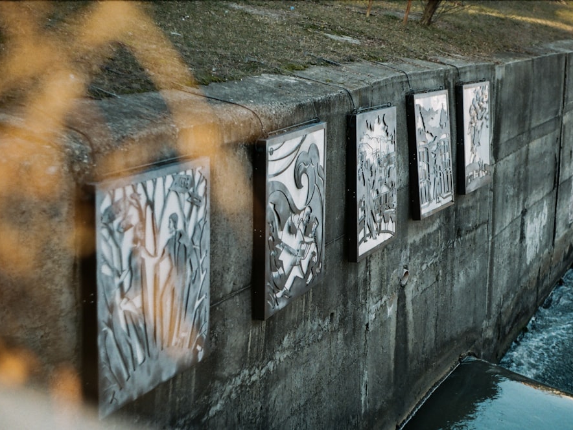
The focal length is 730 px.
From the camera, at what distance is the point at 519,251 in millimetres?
9768

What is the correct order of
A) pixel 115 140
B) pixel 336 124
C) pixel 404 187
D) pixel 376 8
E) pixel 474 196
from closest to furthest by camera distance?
pixel 115 140, pixel 336 124, pixel 404 187, pixel 474 196, pixel 376 8

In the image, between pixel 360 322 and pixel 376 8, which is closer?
pixel 360 322

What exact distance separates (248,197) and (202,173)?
2.02 ft

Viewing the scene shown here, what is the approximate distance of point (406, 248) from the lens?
21.0ft

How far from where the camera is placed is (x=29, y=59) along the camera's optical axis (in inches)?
148

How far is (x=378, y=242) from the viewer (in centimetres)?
564

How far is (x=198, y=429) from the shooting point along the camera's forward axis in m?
3.81

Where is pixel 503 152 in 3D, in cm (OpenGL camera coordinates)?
(255, 73, -863)

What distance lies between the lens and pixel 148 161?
311 centimetres

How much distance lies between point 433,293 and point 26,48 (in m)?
4.54

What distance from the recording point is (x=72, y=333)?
2897 mm

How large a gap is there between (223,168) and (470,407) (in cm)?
365

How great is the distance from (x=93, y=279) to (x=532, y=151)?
8.12 meters

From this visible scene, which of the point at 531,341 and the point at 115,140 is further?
the point at 531,341

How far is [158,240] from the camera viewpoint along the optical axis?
10.4 feet

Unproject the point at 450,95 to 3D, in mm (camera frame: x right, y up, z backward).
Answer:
(1574, 1149, -7045)

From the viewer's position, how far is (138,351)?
317cm

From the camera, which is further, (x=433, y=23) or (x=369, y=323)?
(x=433, y=23)

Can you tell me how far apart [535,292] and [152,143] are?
28.8 ft

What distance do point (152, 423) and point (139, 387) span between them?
12.5 inches

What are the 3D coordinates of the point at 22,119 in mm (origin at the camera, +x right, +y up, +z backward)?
(-1012, 365, -2795)

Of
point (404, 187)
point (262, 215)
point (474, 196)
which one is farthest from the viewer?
point (474, 196)
